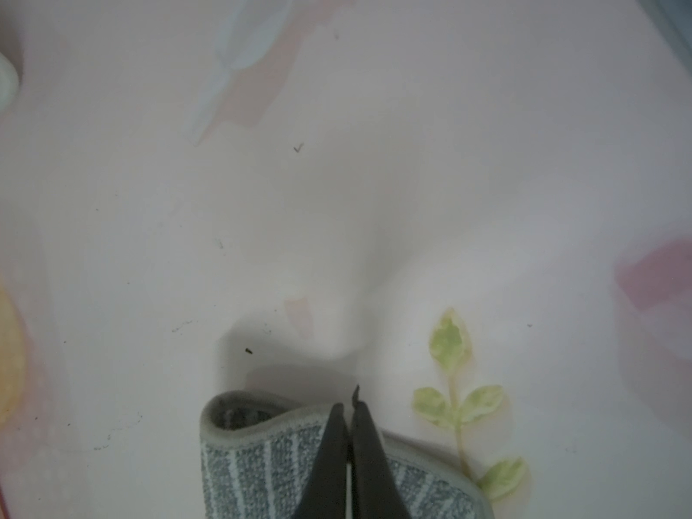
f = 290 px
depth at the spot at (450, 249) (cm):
12.2
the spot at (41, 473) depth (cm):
18.6
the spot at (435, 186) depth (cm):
11.8
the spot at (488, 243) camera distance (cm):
12.0
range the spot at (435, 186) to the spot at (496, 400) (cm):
9.5
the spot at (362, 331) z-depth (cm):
13.6
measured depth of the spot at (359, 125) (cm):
11.7
